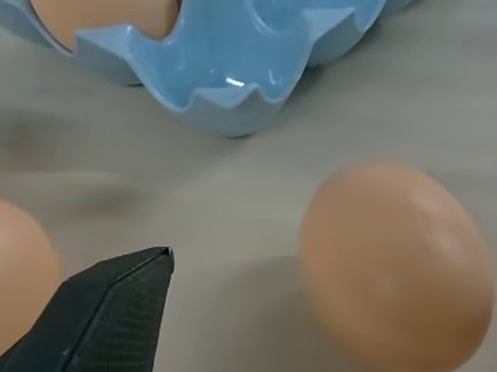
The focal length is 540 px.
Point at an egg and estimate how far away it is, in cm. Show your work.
Pixel: (394, 256)
Endpoints: (318, 191), (476, 349)
Apparent span = √((476 − 318)² + (349 − 191)²) = 223 px
Real span ≈ 4.6 cm
Distance from the camera = focal length × real span / apparent span = 540 × 4.6 / 223 = 11.1 cm
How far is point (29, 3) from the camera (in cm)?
17.9
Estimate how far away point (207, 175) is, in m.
0.164
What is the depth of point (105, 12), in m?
0.170
